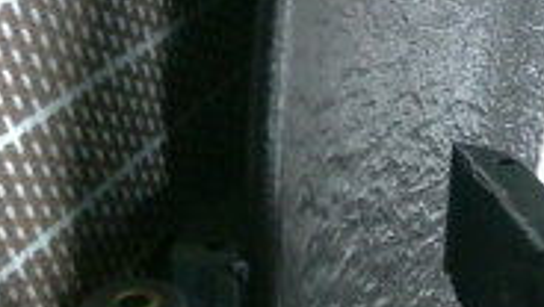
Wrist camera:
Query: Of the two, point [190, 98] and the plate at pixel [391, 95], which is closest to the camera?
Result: Point [190, 98] sits closer.
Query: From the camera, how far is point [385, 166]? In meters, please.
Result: Somewhere near 0.13 meters.
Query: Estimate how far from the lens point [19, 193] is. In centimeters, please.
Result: About 7 centimeters from the camera.
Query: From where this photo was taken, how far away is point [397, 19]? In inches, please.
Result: It's about 5 inches away.
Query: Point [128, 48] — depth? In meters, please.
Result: Approximately 0.08 meters.
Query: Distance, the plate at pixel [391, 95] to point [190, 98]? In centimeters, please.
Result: I get 5 centimeters.
